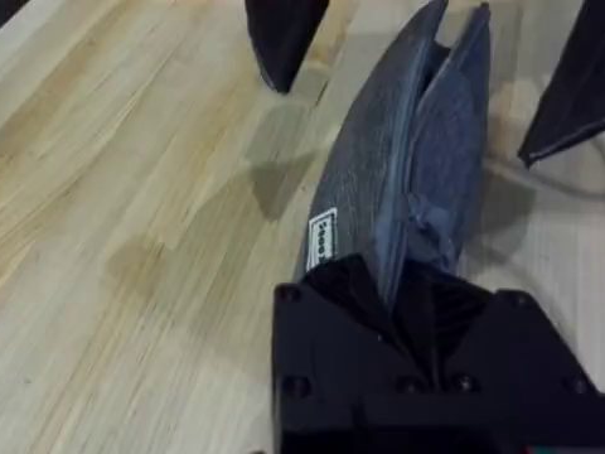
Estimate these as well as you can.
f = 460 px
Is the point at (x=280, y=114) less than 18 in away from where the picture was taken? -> yes
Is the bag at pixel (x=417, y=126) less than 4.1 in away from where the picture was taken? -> no
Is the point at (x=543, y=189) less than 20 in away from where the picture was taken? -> yes
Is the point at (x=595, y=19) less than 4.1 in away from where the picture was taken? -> no
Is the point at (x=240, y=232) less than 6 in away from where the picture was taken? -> no
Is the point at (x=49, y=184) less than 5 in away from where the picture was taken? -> no
